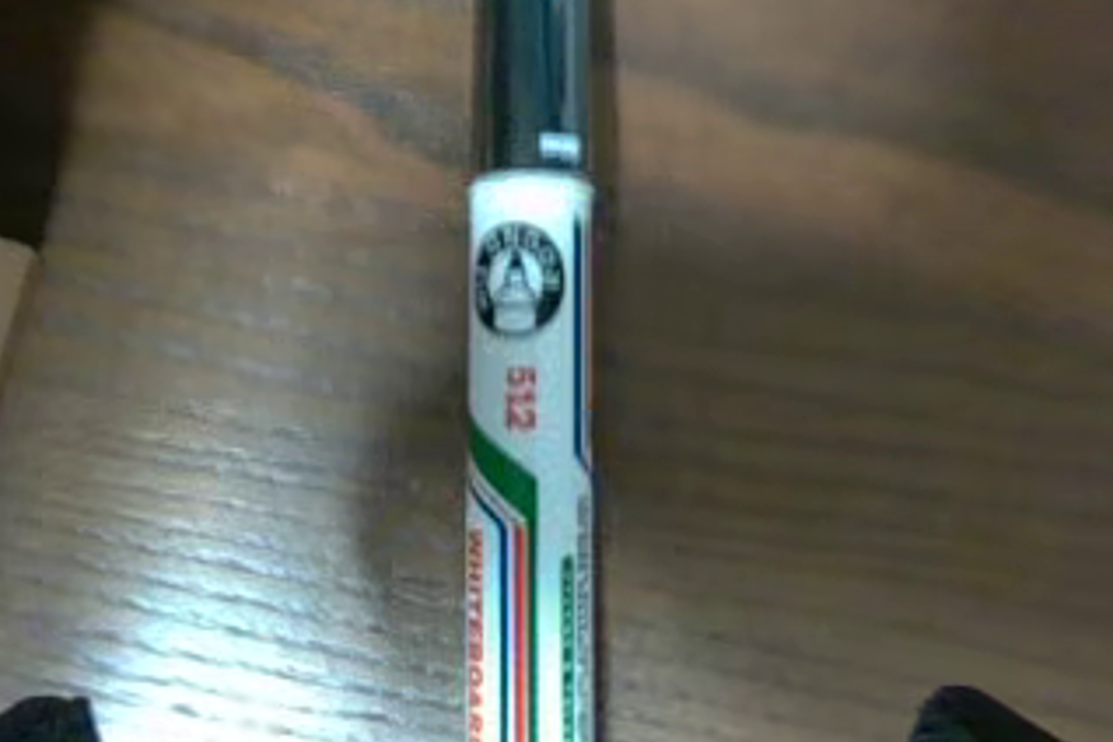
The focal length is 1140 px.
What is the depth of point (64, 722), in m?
0.089
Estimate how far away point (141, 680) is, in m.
0.145
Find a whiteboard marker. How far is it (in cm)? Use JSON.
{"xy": [530, 439], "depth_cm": 13.0}
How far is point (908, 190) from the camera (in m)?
0.146
